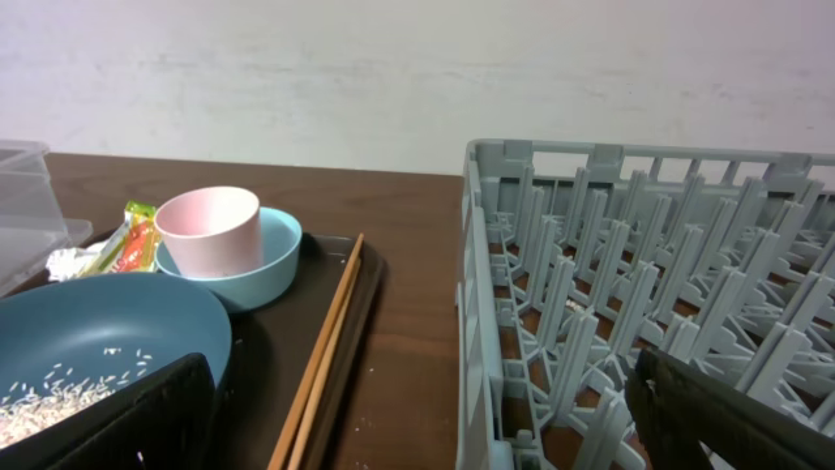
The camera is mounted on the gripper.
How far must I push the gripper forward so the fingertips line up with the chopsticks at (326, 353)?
Approx. 6.8 inches.
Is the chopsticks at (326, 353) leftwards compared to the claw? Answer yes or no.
Yes.
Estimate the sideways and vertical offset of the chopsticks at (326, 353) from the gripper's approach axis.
2.5 inches to the left; 5.4 inches down.
